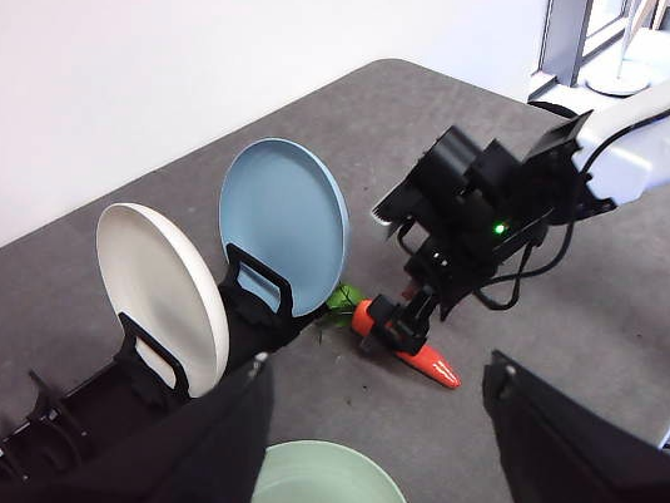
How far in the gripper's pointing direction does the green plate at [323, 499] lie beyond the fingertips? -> The green plate at [323, 499] is 29.7 cm ahead.
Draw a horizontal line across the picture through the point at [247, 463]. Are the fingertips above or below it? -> The fingertips appear above the point at [247, 463] in the picture.
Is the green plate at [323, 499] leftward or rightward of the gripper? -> Left, as far as I can tell.
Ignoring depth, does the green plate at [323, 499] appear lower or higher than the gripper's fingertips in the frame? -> In the frame, the green plate at [323, 499] appears lower than the gripper's fingertips.
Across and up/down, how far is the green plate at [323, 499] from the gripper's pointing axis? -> Go 5.2 cm left and 31.1 cm down.
